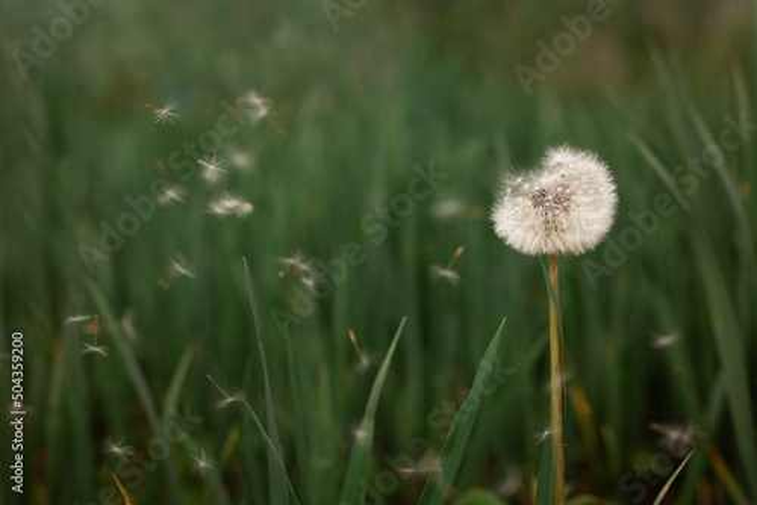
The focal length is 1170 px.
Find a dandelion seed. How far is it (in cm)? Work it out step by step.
Location: (557, 204)
Edge pixels: (495, 232), (612, 180)
Span in the image = sqrt((612 - 495)**2 + (232 - 180)**2) = 128 px
Real span ~ 4.4 cm
Distance = focal length * real span / span in the image = 1170 * 4.4 / 128 = 40.2 cm
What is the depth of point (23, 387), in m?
0.56
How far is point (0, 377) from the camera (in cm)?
52.0
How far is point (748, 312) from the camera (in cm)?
53.4
